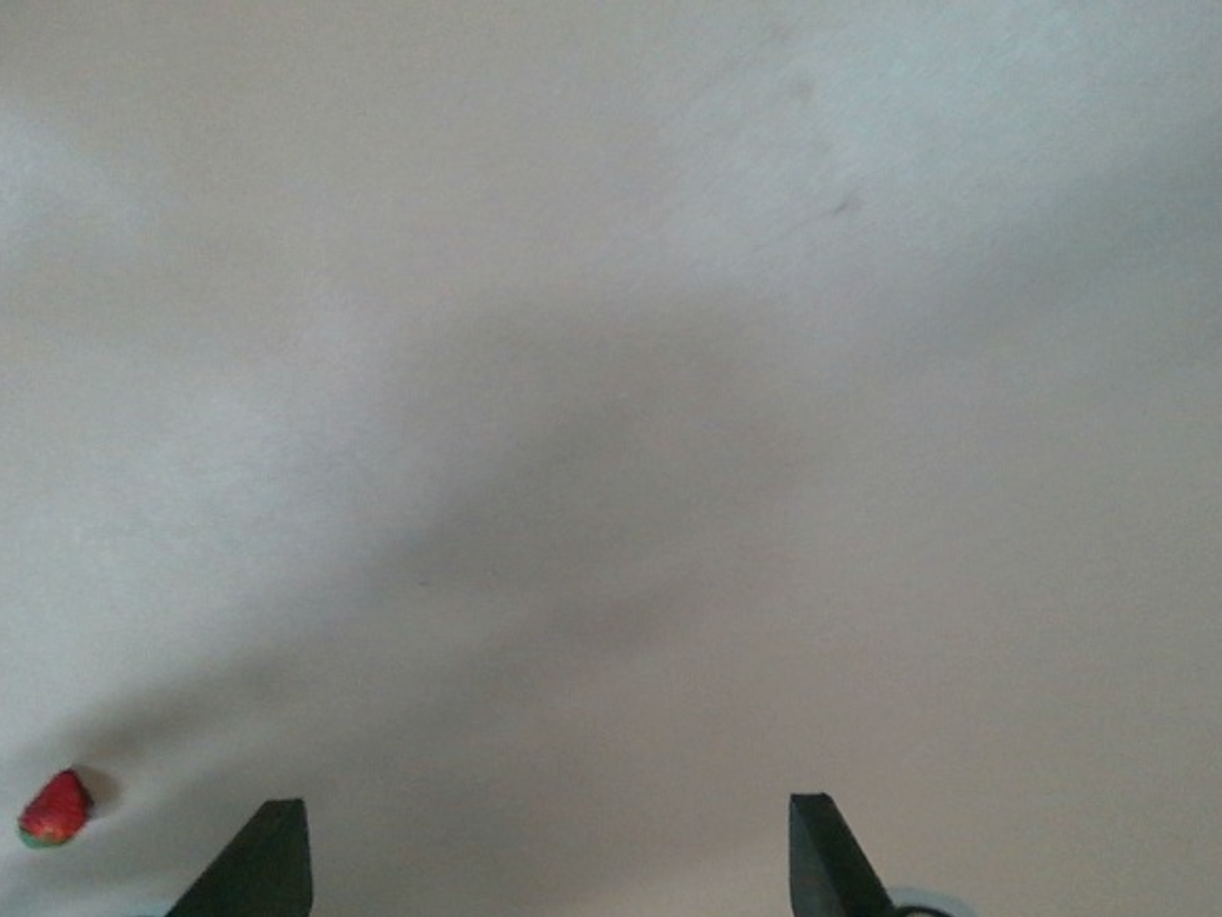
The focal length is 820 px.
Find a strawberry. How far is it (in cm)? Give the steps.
Location: (55, 806)
Opposite edges: (38, 795), (77, 833)
Apparent size = sqrt((77 - 38)**2 + (833 - 795)**2) = 54 px
Physical size ~ 2.9 cm
Depth = focal length * physical size / apparent size = 820 * 2.9 / 54 = 44.0 cm
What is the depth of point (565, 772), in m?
0.421
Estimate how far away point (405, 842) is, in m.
0.447
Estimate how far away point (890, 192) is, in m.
0.322
